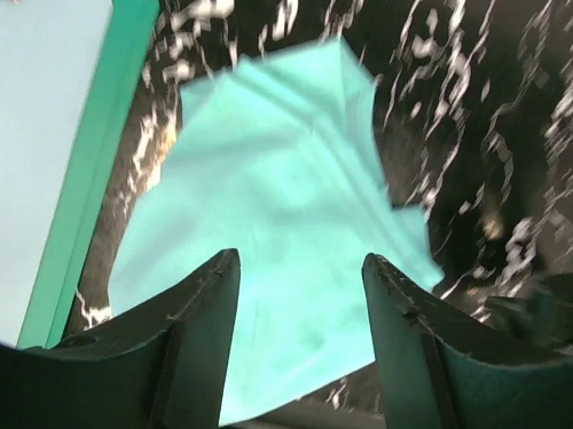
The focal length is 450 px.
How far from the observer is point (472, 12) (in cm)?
33.6

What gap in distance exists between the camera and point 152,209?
0.993 ft

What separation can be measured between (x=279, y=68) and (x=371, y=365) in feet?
0.836

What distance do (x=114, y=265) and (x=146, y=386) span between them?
0.917ft

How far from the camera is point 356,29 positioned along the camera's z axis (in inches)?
13.11

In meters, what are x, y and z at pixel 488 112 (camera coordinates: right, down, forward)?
(0.163, -0.082, 0.350)

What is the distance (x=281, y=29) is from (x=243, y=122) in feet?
0.266

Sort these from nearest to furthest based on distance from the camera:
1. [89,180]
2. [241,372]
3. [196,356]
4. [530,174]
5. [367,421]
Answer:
[196,356] < [241,372] < [89,180] < [530,174] < [367,421]

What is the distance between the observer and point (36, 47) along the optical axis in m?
0.317

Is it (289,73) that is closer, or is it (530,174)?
(289,73)

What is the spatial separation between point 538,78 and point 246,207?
0.260 meters

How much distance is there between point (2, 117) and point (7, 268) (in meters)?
0.111

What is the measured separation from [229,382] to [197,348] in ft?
0.681

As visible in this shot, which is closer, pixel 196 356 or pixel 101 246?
pixel 196 356

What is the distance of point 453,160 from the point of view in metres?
0.355

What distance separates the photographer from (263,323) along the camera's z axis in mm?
291

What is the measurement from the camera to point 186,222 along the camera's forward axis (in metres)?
0.287

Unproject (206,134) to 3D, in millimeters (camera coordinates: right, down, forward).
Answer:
(-55, -56, 311)

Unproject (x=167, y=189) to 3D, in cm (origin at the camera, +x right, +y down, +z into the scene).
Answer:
(-7.9, -1.7, 30.1)

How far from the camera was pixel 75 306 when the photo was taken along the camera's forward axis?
35.5 centimetres

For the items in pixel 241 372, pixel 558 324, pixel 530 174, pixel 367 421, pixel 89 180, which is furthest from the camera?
pixel 367 421

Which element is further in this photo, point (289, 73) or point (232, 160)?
point (289, 73)

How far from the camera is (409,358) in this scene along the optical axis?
8.9 centimetres
